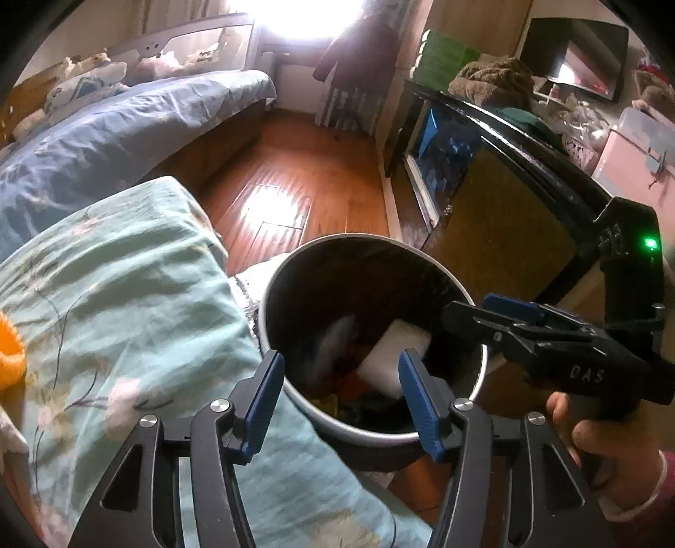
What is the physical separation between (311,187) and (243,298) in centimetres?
91.3

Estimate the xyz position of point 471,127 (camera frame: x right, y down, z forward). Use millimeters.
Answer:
(292, -367, 450)

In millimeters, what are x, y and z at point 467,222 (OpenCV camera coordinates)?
(245, -132, 456)

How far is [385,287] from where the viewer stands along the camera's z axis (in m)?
0.291

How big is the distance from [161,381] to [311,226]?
946 millimetres

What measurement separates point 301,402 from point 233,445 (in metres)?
0.087

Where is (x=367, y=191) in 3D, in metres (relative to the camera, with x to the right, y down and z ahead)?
(0.135, -0.517, 1.304)

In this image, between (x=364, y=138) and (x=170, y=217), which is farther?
(x=364, y=138)

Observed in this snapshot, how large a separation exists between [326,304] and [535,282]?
27.2cm

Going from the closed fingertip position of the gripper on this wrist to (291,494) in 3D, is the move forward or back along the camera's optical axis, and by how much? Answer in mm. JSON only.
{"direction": "back", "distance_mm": 30}

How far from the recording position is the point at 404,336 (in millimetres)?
264

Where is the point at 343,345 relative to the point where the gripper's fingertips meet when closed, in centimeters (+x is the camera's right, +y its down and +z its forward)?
(0.2, 2.7, 15.6)

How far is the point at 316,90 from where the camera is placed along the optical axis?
1.820 metres

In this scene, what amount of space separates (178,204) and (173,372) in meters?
0.178

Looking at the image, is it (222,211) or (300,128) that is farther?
(300,128)

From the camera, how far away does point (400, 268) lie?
0.914 feet

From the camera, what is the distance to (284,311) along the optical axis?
225 millimetres

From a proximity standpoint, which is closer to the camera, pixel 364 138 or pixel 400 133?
pixel 400 133

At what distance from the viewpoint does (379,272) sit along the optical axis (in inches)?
11.16

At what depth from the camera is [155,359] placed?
0.408ft

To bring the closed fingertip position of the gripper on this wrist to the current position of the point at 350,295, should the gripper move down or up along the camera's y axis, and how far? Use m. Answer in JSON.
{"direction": "up", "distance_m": 0.028}

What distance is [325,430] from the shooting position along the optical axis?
0.143 m

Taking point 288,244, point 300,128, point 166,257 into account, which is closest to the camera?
point 166,257

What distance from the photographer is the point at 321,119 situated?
1908mm

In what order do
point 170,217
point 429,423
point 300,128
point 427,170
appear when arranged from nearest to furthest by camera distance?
point 429,423 → point 170,217 → point 427,170 → point 300,128

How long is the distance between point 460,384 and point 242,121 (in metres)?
1.430

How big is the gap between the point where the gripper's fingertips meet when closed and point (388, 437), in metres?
0.066
